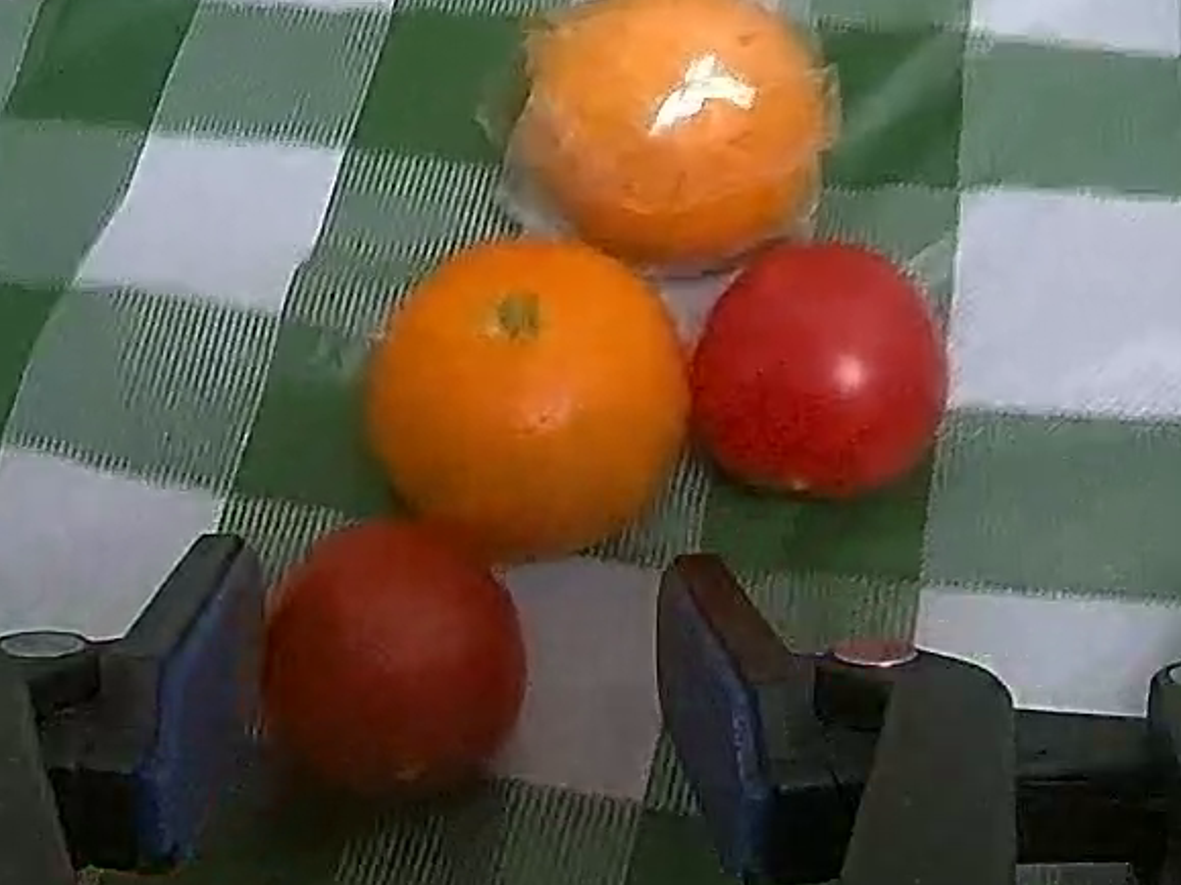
(1) From the camera's view, the space between the red tomato at (818, 372) and the orange at (525, 400) lies on which side of the orange at (525, 400), right or left?
Solution: right
(2) In a mirror-image copy of the picture, is the orange at (525, 400) farther right than the red tomato at (818, 372)?
Solution: yes
